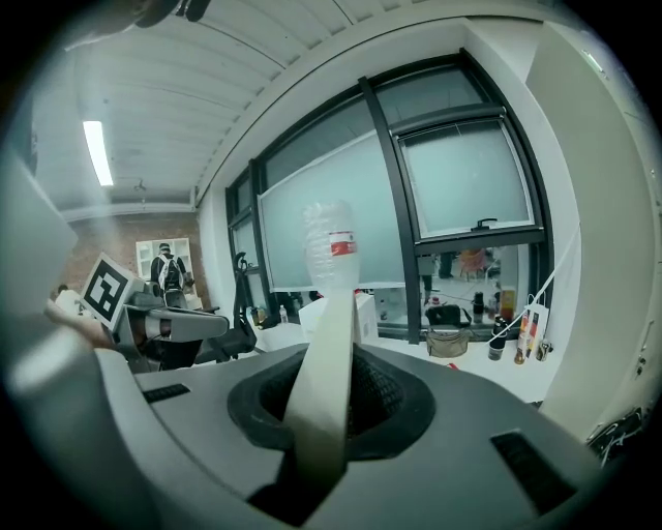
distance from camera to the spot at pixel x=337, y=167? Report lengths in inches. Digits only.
47.4

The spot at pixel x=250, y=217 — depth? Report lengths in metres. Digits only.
1.950

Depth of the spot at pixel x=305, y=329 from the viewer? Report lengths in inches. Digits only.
29.2

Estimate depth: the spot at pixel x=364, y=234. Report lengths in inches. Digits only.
46.1

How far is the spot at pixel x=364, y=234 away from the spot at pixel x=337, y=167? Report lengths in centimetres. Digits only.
63.8

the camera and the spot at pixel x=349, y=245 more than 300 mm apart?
Yes.

